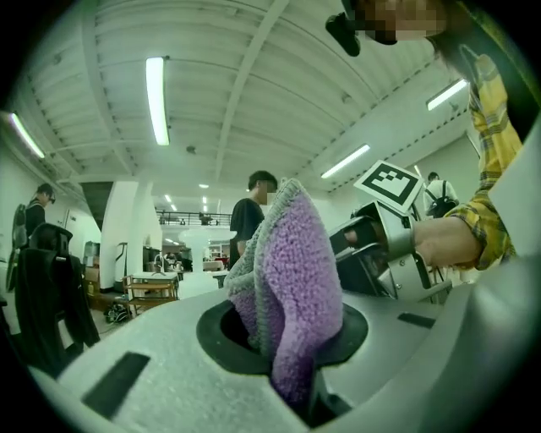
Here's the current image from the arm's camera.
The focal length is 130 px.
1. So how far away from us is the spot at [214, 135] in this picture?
183.5 centimetres.
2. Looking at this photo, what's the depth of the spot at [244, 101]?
135.8 centimetres.
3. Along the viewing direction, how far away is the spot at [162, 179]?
213.4 centimetres.
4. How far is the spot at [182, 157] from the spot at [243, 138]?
134.5 centimetres.
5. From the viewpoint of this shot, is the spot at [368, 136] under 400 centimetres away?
Yep.
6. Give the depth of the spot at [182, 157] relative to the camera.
211.5 centimetres.
